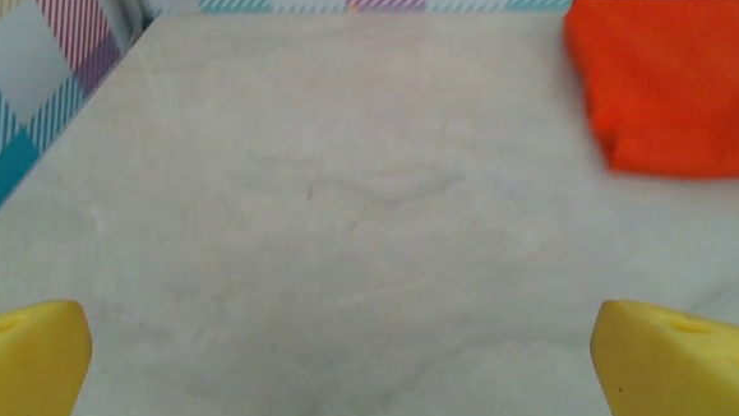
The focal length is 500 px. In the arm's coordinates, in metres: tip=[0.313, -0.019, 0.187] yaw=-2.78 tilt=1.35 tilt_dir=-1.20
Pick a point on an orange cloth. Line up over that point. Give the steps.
Orange cloth: pixel (663, 61)
Spot straight below the gripper: below the picture
Offset right in the picture ≈ 0.237 m
Offset up in the picture ≈ 0.273 m
Picture right, in the arm's axes = (cos(yaw), sin(yaw)) = (cos(-2.78), sin(-2.78)) = (-0.935, -0.354)
Picture up, in the arm's axes = (-sin(yaw), cos(yaw)) = (0.354, -0.935)
Move = offset right × picture right + offset up × picture up = 0.237 × (-0.935, -0.354) + 0.273 × (0.354, -0.935) = (-0.125, -0.339) m
New position = tip + move = (0.313, -0.019) + (-0.125, -0.339) = (0.188, -0.358) m
Length of the move = √((-0.125)² + (-0.339)²) = 0.361 m
Lined up before the move (within 0.02 m)? 0.361 ≥ 0.02, so no
